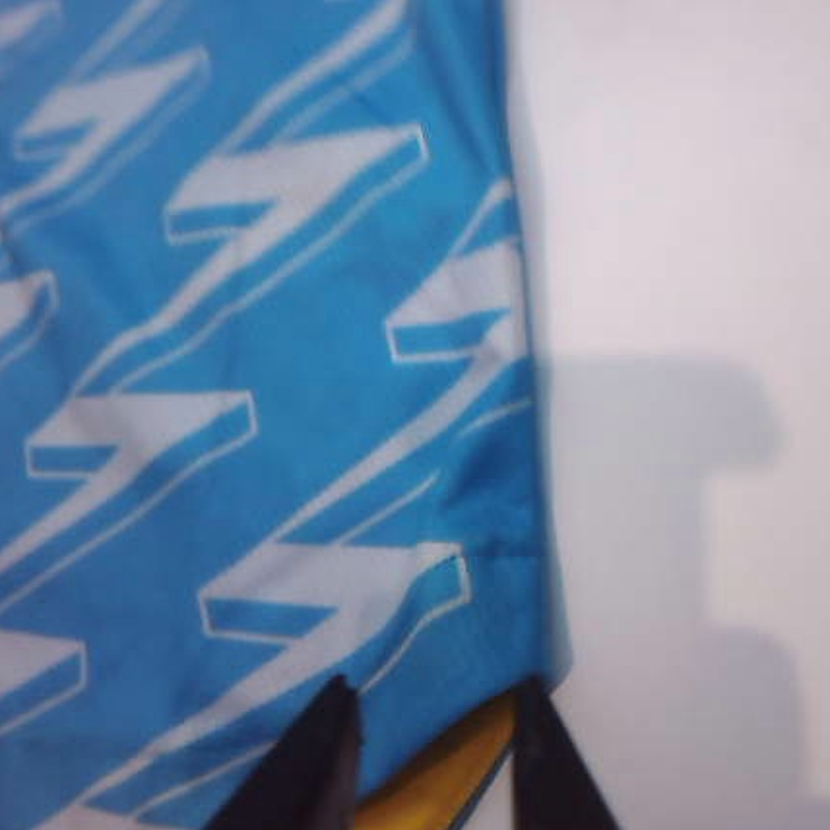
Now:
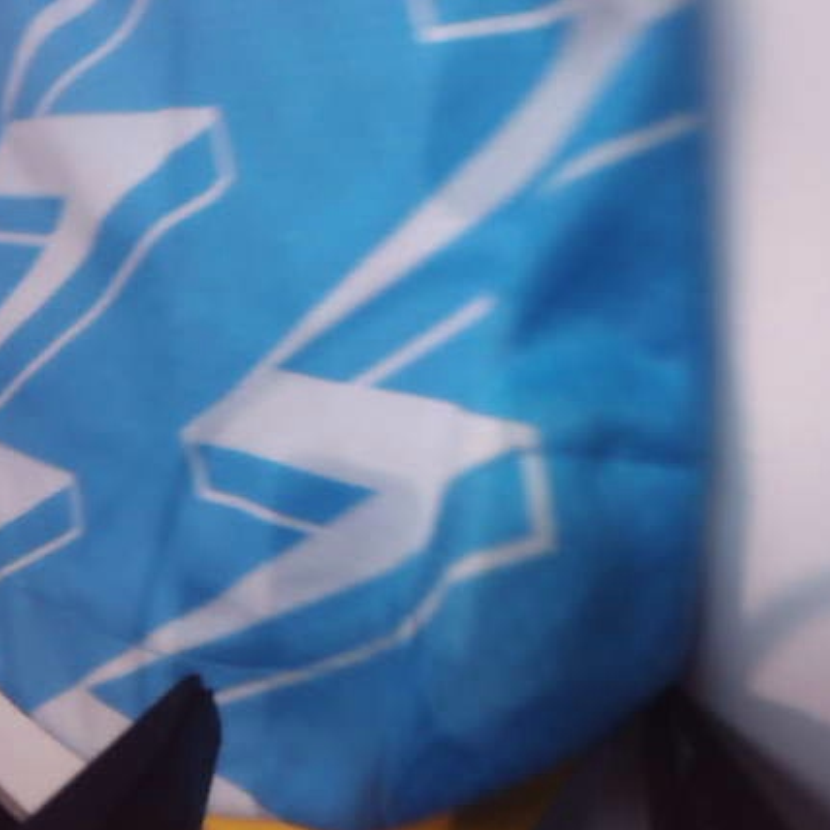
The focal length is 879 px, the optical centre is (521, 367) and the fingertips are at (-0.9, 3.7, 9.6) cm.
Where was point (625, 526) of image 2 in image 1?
[505, 587]
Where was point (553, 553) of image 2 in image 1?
[472, 601]
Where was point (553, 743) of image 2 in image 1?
[471, 697]
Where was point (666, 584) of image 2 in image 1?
[525, 616]
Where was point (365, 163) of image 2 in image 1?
[349, 422]
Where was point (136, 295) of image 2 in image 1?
[168, 508]
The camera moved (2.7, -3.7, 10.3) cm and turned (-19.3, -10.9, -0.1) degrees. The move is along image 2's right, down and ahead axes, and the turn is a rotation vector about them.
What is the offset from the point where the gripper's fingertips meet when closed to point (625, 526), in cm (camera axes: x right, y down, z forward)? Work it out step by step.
Same point in image 1: (505, 587)
Lens distortion: small
Corrected for the turn = (505, 587) rotated by (19.3, 10.9, 0.1) degrees = (673, 286)
Shift in y = 286 - 526 = -240 px
Pixels from centre = 286 - 367 = -81 px
Depth = (focal length * move down - pixels from centre * move ahead) / shift = (879 * (-3.7) - (-81) * 10.3) / (-240) = (-3252.3 - (-834.3)) / (-240) = -2418 / (-240) = 10.1 cm
Right of the camera = (x - centre x) * depth / focal length = (625 - 521) * 10.1 / 879 = 1.2 cm
Down from the camera = (y - centre y) * depth / focal length = (526 - 367) * 10.1 / 879 = 1.8 cm
Offset = (right, down, depth) - fingertips = (1.2, 1.8, 10.1) - (-0.9, 3.7, 9.6) = (2.1, -1.9, 0.5) cm
Between the fingers? maybe
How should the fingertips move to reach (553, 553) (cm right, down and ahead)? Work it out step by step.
Same point in image 1: (472, 601)
Lens distortion: small
Corrected for the turn = (472, 601) rotated by (19.3, 10.9, 0.1) degrees = (640, 299)
Shift in y = 299 - 553 = -254 px
Pixels from centre = 299 - 367 = -68 px
Depth = (focal length * move down - pixels from centre * move ahead) / shift = (879 * (-3.7) - (-68) * 10.3) / (-254) = (-3252.3 - (-700.4)) / (-254) = -2551.9 / (-254) = 10.0 cm
Right of the camera = (x - centre x) * depth / focal length = (553 - 521) * 10.0 / 879 = 0.4 cm
Down from the camera = (y - centre y) * depth / focal length = (553 - 367) * 10.0 / 879 = 2.1 cm
Offset = (right, down, depth) - fingertips = (0.4, 2.1, 10.0) - (-0.9, 3.7, 9.6) = (1.3, -1.6, 0.4) cm
Between the fingers? maybe
